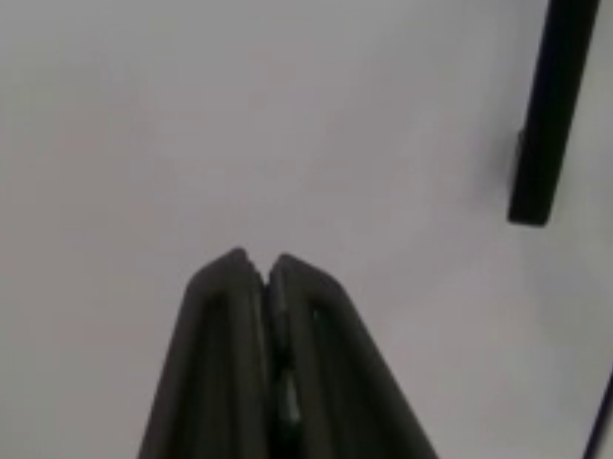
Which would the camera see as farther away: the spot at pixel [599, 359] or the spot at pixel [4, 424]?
spot at pixel [4, 424]

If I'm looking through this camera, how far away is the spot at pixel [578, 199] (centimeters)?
29.2

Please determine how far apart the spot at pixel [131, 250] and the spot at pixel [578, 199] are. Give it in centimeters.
14.6

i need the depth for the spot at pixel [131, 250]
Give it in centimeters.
33.2

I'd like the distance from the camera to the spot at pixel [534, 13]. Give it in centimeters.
26.5

